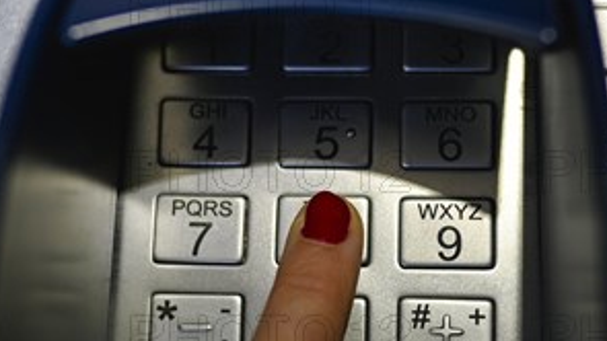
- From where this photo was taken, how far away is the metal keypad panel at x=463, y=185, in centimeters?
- Its depth is about 26.8 cm.
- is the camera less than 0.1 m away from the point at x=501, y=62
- no
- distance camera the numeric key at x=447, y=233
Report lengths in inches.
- That's 10.5 in.
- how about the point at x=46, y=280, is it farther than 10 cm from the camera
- yes
